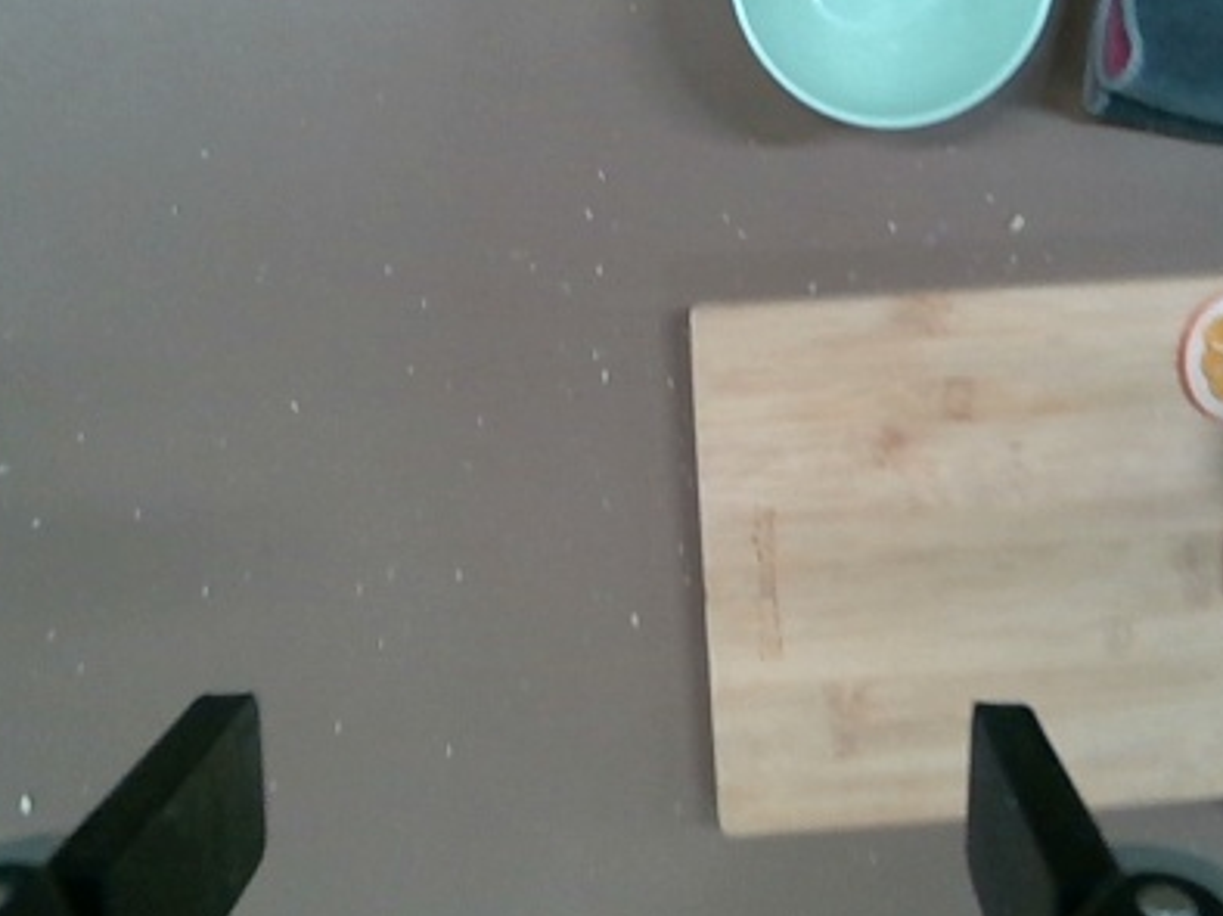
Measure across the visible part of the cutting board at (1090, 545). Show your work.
Real span ≈ 23.7 cm
Edges: (1074, 285), (1107, 806)
Apparent span = sqrt((1107 - 1074)^2 + (806 - 285)^2) = 522 px
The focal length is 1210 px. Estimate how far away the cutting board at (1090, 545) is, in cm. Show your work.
Depth = focal length * real span / apparent span = 1210 * 23.7 / 522 = 54.9 cm
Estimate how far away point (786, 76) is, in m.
0.446
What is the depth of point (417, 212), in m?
0.497
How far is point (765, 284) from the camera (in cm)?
50.6
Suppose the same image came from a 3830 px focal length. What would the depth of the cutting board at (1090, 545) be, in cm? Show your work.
Depth = focal length * real span / apparent span = 3830 * 23.7 / 522 = 173.9 cm
